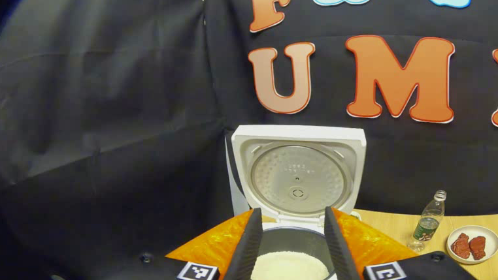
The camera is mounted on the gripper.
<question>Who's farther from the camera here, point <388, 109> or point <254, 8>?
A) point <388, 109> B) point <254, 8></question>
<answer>B) point <254, 8></answer>
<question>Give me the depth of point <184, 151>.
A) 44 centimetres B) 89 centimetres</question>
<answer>B) 89 centimetres</answer>
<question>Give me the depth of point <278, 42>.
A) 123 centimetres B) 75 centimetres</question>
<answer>B) 75 centimetres</answer>
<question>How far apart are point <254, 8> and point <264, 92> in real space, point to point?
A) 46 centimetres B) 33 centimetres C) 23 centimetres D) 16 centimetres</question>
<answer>A) 46 centimetres</answer>
